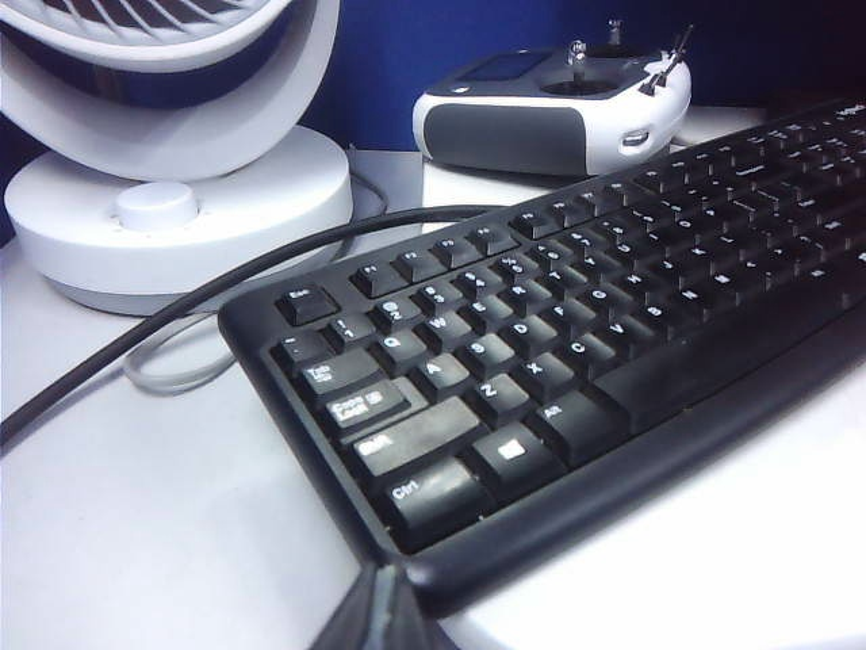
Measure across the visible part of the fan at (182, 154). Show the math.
Real size: about 18.8 cm
Edge pixels: (39, 157), (342, 152)
Size in pixels = sqrt((342 - 39)^2 + (157 - 152)^2) = 303 px
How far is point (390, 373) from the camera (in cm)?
19.8
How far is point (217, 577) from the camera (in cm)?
21.3
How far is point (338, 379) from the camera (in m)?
0.19
